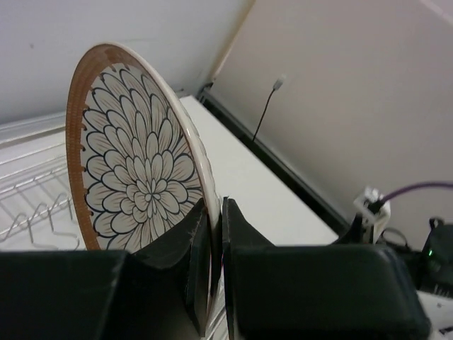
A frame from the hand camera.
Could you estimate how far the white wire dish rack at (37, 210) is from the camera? ~44.6 centimeters
